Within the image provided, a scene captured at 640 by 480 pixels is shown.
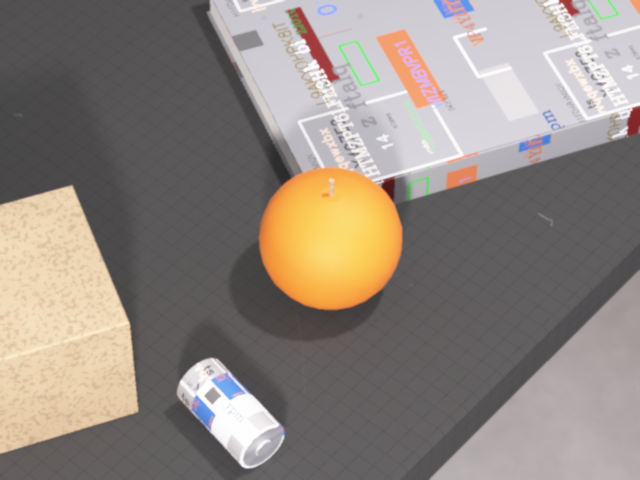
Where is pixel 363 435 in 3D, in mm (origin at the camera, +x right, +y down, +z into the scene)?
(21, 93, 1023)

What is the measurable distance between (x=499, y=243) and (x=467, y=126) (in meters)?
0.07

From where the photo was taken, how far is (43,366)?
0.98 meters

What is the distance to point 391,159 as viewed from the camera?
111.0 cm

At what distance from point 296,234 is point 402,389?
0.09 m

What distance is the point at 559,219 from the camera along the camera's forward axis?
3.649 feet

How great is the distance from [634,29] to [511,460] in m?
0.67

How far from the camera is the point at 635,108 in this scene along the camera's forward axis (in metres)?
1.14

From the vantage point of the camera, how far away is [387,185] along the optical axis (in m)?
1.10

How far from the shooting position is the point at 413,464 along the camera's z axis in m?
1.01

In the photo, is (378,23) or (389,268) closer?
(389,268)

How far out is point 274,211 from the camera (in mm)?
1043

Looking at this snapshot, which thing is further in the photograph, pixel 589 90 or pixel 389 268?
pixel 589 90

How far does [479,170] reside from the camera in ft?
3.69

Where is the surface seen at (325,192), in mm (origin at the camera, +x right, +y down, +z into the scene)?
(3, -23, 1036)

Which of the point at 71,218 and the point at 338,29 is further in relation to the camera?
the point at 338,29

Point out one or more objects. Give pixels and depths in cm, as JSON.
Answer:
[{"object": "battery", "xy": [230, 412], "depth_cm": 100.1}]

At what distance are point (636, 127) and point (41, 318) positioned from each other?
352mm
